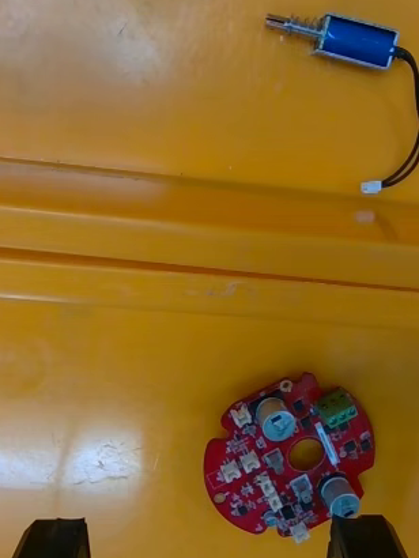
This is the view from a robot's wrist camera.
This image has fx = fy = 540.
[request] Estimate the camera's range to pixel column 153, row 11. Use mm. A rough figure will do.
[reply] 214 mm
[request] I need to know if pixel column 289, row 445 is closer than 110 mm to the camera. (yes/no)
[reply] no
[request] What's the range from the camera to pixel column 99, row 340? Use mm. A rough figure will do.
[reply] 259 mm
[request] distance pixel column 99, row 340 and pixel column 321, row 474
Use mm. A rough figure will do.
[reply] 135 mm
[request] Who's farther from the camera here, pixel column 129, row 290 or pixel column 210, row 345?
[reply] pixel column 210, row 345
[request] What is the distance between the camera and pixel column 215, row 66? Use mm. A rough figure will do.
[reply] 221 mm
